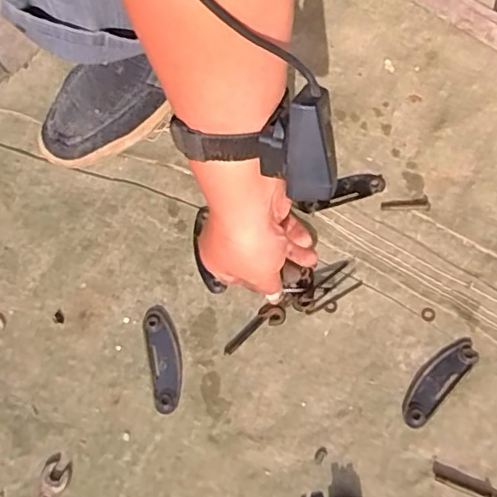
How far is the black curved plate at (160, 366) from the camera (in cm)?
50.6
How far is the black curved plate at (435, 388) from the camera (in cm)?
48.3
